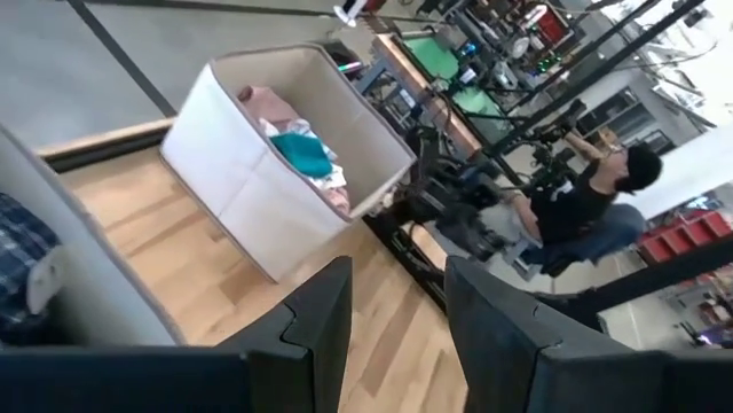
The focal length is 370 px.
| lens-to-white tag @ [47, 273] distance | 0.293 m |
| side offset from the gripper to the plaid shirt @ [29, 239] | 0.273 m to the left |
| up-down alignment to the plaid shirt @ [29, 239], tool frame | 0.063 m down |
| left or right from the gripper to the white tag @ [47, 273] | left |
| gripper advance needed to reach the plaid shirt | 0.161 m |
